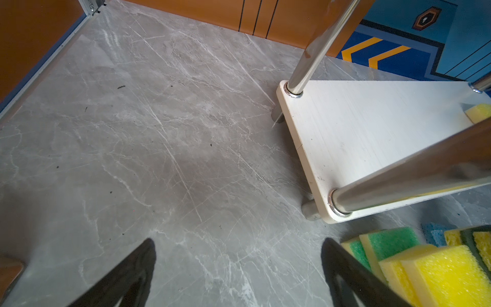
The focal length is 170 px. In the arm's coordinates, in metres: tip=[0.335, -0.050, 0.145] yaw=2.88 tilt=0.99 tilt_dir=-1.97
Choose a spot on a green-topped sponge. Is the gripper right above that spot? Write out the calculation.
Green-topped sponge: pixel (384, 243)
Going straight down, the gripper lands at: (215, 253)
Error right in the picture: about 0.201 m
Error up in the picture: about 0.006 m
Picture right, in the arm's axes = (cos(yaw), sin(yaw)) = (cos(2.88), sin(2.88)) = (-0.966, 0.259)
Picture up, in the arm's axes = (-sin(yaw), cos(yaw)) = (-0.259, -0.966)
Move = error right * picture right + error up * picture up = 0.201 * (-0.966, 0.259) + 0.006 * (-0.259, -0.966) = (-0.196, 0.046) m
Target = tip + move = (0.335, -0.050) + (-0.196, 0.046) = (0.139, -0.004) m
Length of the move = sqrt((-0.196)^2 + 0.046^2) = 0.201 m
Lined up (within 0.02 m)? 0.201 >= 0.02, so no
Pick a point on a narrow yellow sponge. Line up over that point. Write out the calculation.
Narrow yellow sponge: pixel (391, 265)
Going straight down, the gripper lands at: (215, 253)
Error right in the picture: about 0.183 m
Error up in the picture: about -0.014 m
Picture right, in the arm's axes = (cos(yaw), sin(yaw)) = (cos(2.88), sin(2.88)) = (-0.966, 0.259)
Picture up, in the arm's axes = (-sin(yaw), cos(yaw)) = (-0.259, -0.966)
Move = error right * picture right + error up * picture up = 0.183 * (-0.966, 0.259) + (-0.014) * (-0.259, -0.966) = (-0.173, 0.061) m
Target = tip + move = (0.335, -0.050) + (-0.173, 0.061) = (0.162, 0.011) m
Length of the move = sqrt((-0.173)^2 + 0.061^2) = 0.183 m
Lined up to begin with (within 0.02 m)? 0.183 >= 0.02, so no
